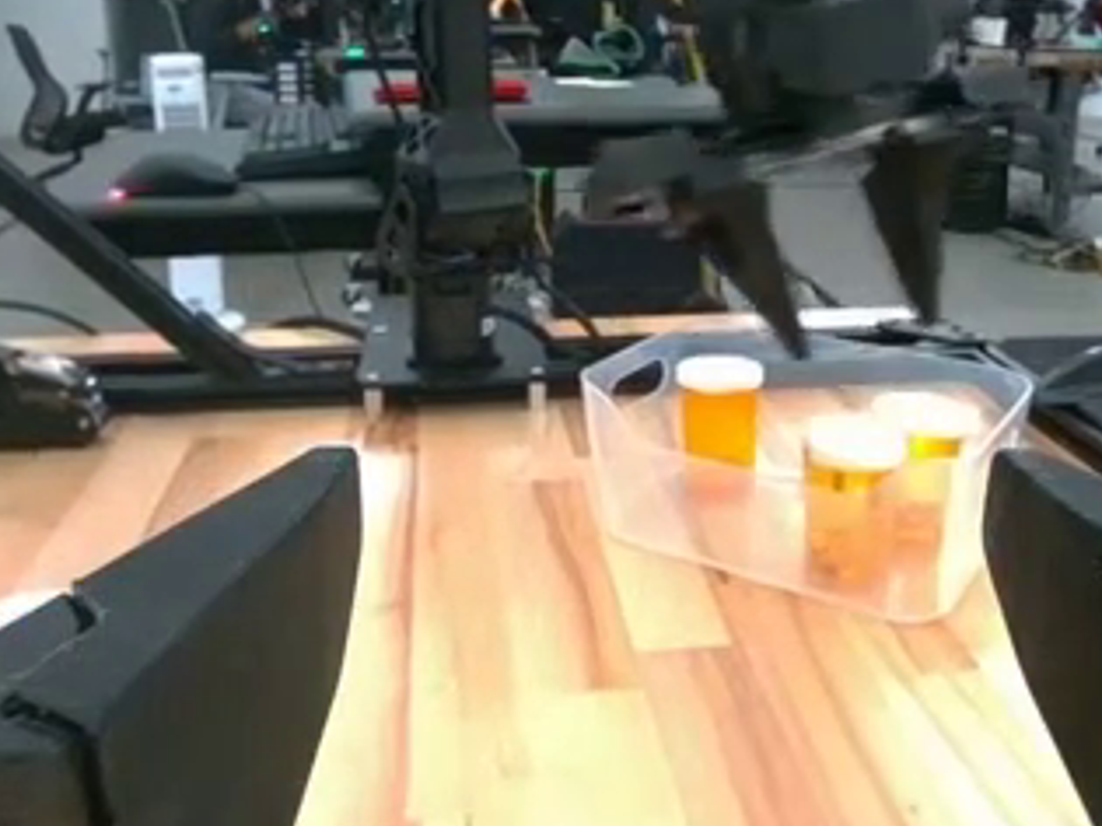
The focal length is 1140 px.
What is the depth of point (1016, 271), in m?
4.175
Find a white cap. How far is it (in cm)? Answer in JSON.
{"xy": [848, 442], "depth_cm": 51.2}
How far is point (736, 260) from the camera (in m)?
0.445
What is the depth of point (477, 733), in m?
0.425
